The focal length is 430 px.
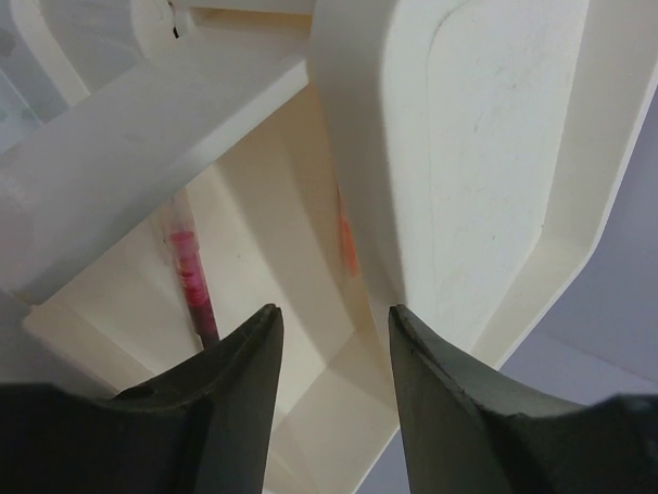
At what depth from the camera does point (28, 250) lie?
78mm

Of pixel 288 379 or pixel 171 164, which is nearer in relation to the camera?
pixel 171 164

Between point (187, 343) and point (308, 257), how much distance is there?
82mm

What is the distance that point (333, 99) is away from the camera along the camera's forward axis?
0.322ft

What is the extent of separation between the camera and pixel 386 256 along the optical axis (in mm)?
131

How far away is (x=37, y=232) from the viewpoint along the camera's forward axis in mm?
82

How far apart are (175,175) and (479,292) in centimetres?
20.6

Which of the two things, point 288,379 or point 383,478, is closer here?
point 288,379

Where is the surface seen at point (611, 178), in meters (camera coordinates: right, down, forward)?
(0.178, -0.043, 0.263)

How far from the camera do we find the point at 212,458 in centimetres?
6.8

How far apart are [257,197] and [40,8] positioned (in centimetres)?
11.6

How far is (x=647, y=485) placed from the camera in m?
0.030

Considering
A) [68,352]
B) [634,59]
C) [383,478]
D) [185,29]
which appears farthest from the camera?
[383,478]

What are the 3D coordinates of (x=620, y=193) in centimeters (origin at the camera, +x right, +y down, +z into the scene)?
(20.2, -3.7, 29.0)

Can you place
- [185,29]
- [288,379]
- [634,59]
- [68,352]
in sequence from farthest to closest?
[288,379] > [634,59] > [185,29] > [68,352]

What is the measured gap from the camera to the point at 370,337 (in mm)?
308

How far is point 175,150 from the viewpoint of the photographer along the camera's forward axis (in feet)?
0.296

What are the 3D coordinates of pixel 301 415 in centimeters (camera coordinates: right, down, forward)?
(-1.9, 11.3, 28.4)

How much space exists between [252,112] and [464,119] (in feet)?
0.271

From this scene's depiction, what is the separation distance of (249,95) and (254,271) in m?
0.122

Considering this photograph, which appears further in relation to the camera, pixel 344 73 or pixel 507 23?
pixel 507 23

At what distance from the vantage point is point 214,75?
0.111m

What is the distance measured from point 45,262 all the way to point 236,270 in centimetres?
12.3
